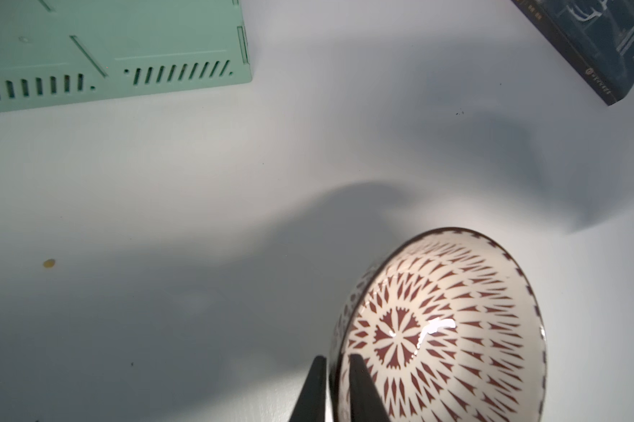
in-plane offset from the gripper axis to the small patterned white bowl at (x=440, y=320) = 60 mm to the right; 25 mm down.
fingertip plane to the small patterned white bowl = 40 mm.
